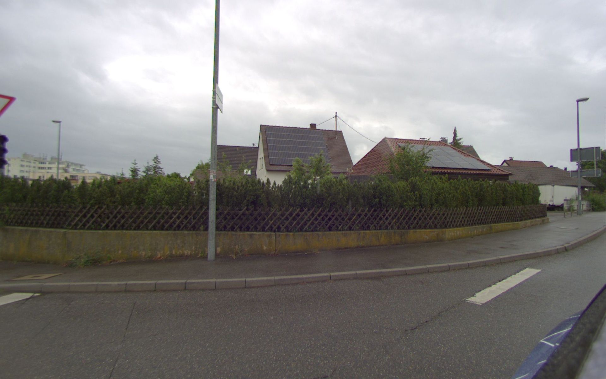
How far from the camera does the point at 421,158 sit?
1363 cm

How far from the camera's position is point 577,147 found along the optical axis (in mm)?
22261

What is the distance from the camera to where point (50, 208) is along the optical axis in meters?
7.69

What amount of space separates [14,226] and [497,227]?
14.2 metres

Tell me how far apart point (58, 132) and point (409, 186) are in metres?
31.5

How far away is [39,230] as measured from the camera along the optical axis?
25.2 feet

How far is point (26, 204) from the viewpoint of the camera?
802 cm

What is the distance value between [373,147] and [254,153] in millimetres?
33023

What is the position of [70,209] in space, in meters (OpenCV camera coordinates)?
(-5.47, 0.55, 7.51)

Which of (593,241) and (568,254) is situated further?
(593,241)

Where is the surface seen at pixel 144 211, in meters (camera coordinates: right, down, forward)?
(-3.69, 0.59, 7.50)

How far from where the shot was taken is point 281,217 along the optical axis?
7622 millimetres

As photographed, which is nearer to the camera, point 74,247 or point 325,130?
point 74,247

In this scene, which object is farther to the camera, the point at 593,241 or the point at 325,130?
the point at 325,130

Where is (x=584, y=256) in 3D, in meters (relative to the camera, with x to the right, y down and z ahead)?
(6.63, 1.58, 7.29)

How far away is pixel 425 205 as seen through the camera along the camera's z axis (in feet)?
29.4

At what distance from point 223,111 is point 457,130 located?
44449 millimetres

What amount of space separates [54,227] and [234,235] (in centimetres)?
472

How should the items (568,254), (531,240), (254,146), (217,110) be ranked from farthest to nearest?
(254,146) → (531,240) → (568,254) → (217,110)

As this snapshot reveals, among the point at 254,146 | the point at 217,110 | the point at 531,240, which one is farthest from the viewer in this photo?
the point at 254,146

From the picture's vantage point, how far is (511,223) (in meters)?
11.2

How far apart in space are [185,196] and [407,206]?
585 cm

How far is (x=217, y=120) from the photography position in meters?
6.99
